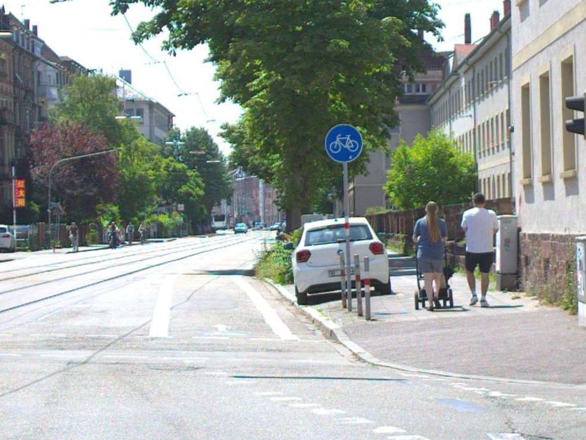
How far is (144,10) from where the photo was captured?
200 ft

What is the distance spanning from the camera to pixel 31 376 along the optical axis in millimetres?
19298

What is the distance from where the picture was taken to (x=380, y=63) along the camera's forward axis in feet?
170

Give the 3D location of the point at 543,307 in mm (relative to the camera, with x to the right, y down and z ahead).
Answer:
(3641, 1262, 29184)

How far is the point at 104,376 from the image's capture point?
770 inches

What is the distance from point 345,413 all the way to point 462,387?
345cm

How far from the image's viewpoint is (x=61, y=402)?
16.8 m

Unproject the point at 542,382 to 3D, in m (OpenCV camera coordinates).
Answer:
(2.44, 1.57, 19.63)

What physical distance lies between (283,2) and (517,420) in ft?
126

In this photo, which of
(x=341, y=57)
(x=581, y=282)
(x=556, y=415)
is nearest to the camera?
(x=556, y=415)

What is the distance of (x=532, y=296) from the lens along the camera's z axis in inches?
1261

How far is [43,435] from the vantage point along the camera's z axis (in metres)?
14.1

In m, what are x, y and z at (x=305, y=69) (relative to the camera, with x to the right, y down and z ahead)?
(0.33, -3.86, 52.01)

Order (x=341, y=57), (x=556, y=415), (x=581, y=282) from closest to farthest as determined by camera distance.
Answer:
1. (x=556, y=415)
2. (x=581, y=282)
3. (x=341, y=57)

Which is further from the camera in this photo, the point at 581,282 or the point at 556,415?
the point at 581,282

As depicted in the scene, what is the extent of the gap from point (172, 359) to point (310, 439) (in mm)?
8347

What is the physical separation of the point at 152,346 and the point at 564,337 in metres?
4.96

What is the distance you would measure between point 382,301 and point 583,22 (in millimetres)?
7427

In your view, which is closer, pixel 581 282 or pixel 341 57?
pixel 581 282

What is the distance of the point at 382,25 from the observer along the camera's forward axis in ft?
169

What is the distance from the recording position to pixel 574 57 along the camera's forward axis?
95.9 feet

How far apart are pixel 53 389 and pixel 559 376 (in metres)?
5.21
